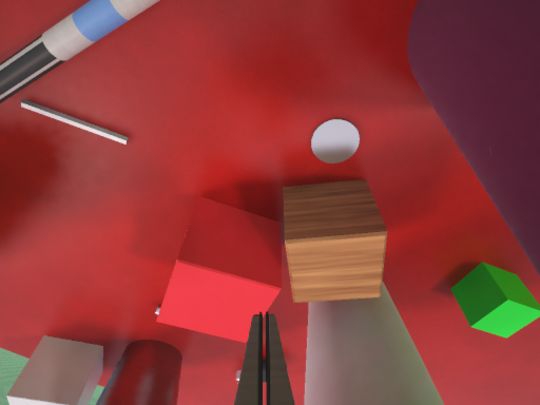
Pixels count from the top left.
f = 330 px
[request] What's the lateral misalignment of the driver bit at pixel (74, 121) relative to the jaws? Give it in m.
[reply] 0.08 m left
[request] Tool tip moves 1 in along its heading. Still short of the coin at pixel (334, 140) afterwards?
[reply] yes
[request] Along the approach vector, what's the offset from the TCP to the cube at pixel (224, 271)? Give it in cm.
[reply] ~3 cm
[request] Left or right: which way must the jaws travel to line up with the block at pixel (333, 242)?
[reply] right
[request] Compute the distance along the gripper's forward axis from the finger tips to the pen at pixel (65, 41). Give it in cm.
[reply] ~7 cm
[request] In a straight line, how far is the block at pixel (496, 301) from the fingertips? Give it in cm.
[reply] ~15 cm
